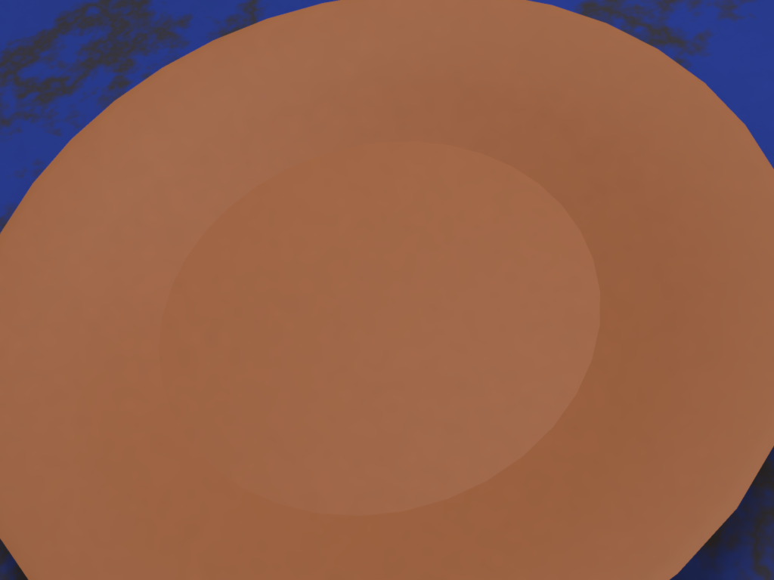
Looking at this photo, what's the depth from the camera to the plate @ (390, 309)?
22.1 centimetres
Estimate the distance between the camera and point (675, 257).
20.8 centimetres
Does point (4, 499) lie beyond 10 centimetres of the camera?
Yep
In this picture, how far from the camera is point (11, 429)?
20.3 centimetres
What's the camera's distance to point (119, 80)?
29.1 centimetres
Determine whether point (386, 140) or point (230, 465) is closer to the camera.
Point (230, 465)
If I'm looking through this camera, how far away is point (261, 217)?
24.4 centimetres
